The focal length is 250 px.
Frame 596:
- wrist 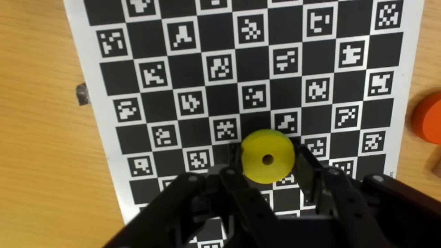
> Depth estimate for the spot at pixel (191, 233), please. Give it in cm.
It's about 11.6 cm away.
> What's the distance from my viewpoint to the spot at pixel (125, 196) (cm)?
Close to 17.8 cm.
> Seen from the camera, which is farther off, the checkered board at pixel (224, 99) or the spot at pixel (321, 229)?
The checkered board at pixel (224, 99) is the farther one.
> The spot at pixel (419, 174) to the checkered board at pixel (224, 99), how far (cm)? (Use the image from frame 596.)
About 15.8 cm.
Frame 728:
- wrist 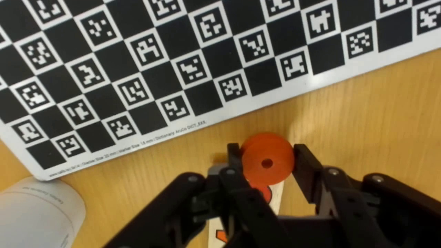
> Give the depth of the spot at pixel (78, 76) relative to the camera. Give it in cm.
Around 15.4 cm.
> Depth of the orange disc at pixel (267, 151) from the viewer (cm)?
15.7 cm, roughly.
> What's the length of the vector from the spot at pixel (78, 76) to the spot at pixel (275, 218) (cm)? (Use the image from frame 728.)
roughly 14.0 cm
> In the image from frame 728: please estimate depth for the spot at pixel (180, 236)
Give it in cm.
I'd estimate 10.3 cm.
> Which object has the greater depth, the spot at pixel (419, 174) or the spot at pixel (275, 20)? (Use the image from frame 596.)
The farther one is the spot at pixel (419, 174).
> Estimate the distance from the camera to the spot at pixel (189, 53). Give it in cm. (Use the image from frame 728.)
Maybe 15.0 cm.
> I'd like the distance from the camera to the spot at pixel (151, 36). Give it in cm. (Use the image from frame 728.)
Roughly 14.5 cm.
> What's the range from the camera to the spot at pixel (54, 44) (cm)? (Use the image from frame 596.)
16.2 cm or so.
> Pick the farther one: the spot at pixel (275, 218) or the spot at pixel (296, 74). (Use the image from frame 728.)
The farther one is the spot at pixel (296, 74).
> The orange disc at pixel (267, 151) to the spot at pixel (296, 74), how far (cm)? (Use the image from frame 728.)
Around 5.2 cm, point to point.
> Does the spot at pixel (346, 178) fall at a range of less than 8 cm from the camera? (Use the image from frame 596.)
Nope.
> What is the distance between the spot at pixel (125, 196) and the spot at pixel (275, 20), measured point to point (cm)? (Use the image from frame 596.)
That's roughly 15.1 cm.
